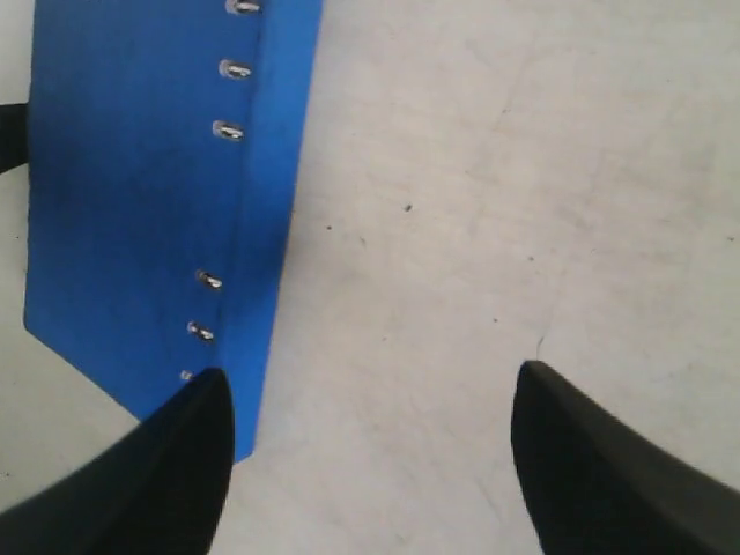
<question>Less than 40 cm from the camera: is that where the binder at (140,174) is? True or false?</question>
<answer>True.</answer>
<question>Distance between the binder at (140,174) and the spot at pixel (251,272) please
(in cm) No need to be exact. Leave out the unit.</question>
<answer>6</answer>
<question>I need to know if the spot at pixel (285,279) is closer than 12 cm to the camera. True or false?</question>
<answer>False.</answer>
<question>Which one is deeper in the image, the spot at pixel (666,498) or the spot at pixel (737,37)?</question>
<answer>spot at pixel (737,37)</answer>
<question>What margin of depth does the spot at pixel (251,272) have over the spot at pixel (148,485) (cm)? No need to be exact. Leave out the unit.</question>
<answer>11</answer>
<question>Does the spot at pixel (693,83) fall at a range of less than 7 cm from the camera? True or false?</question>
<answer>False.</answer>
<question>What's the camera depth reading for the spot at pixel (690,197) (cm)? No need to be exact. Leave out the unit.</question>
<answer>12</answer>
<question>How far does the spot at pixel (693,83) sit from the spot at pixel (666,498) (cm)? No need to be exact. Leave out the unit.</question>
<answer>9</answer>
